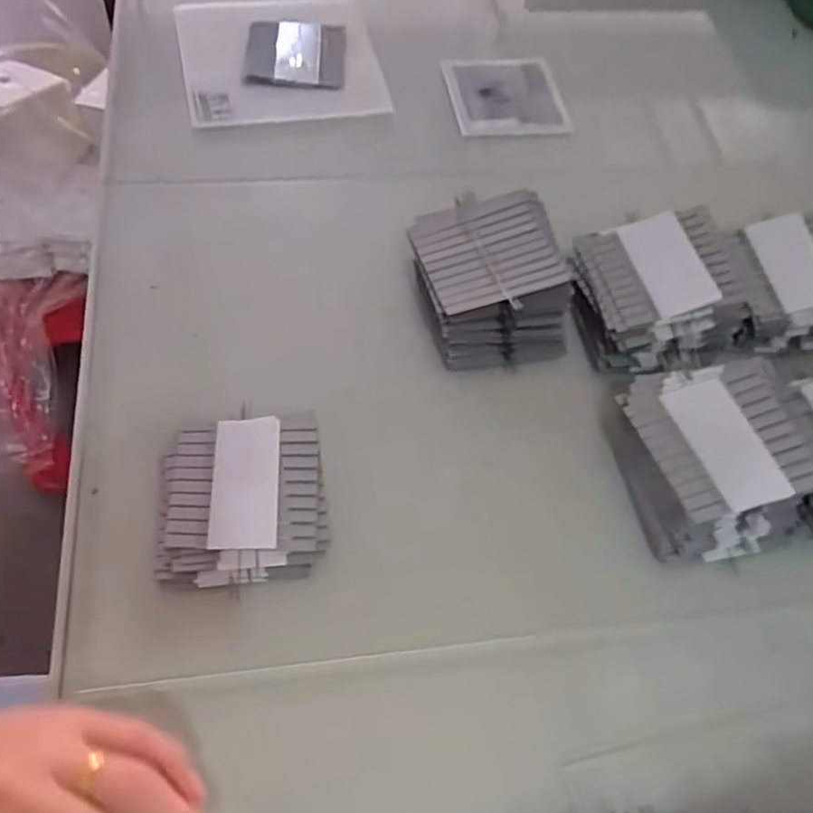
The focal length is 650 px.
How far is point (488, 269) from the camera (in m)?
0.40
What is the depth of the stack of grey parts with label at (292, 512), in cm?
35.3
